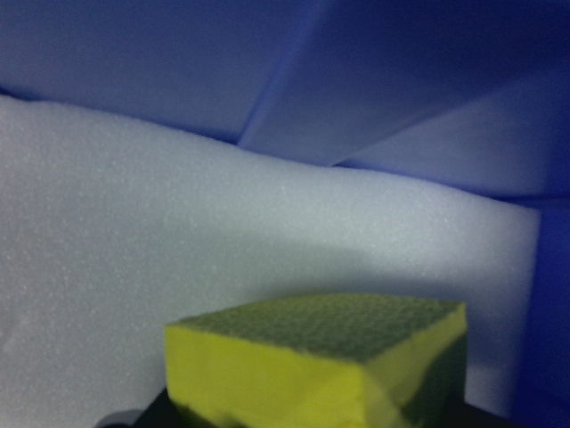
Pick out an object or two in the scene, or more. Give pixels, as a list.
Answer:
- yellow-green foam block (321, 361)

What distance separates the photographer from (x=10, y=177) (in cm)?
12.4

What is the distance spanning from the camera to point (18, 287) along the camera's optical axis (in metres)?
0.12

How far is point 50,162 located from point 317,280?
0.09 metres

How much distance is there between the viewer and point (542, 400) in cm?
14.2

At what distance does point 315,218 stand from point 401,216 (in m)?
0.03

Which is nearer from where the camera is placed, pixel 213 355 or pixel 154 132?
pixel 213 355

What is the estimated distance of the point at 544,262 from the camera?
0.15 metres

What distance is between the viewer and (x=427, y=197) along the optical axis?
0.494 ft

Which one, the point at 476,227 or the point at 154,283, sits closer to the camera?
the point at 154,283

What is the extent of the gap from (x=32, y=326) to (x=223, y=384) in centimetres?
7.3

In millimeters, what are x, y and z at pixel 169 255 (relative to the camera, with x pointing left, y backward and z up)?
(38, -133, -13)

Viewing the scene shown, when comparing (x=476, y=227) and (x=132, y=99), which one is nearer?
(x=132, y=99)

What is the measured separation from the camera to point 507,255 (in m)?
0.15

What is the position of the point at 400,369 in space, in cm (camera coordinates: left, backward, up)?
(-2.3, -8.4, -3.1)

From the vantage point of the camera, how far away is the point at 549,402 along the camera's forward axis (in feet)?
0.46

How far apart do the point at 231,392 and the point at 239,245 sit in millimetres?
55

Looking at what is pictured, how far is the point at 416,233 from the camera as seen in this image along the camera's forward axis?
0.15 metres
